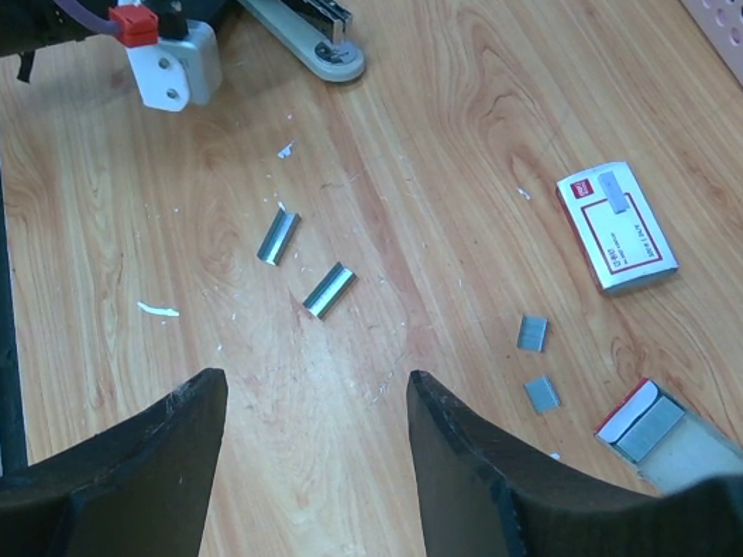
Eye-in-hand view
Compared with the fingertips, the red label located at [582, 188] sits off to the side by 0.142 metres to the right.
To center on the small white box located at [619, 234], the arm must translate right.
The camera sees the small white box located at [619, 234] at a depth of 0.289 metres.
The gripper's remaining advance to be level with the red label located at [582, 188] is 0.167 metres.
